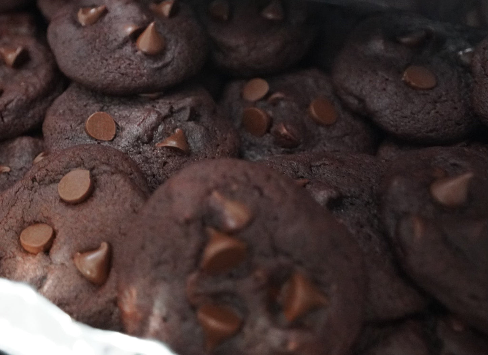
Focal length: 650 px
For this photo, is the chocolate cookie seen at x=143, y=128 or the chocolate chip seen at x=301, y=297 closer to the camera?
the chocolate chip

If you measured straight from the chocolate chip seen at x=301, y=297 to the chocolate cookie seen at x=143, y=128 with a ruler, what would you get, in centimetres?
8.7 cm

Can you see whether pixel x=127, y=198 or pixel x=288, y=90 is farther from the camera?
pixel x=288, y=90

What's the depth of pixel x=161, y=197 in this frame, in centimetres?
15.5 cm

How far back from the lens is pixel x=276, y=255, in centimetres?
15.0 cm

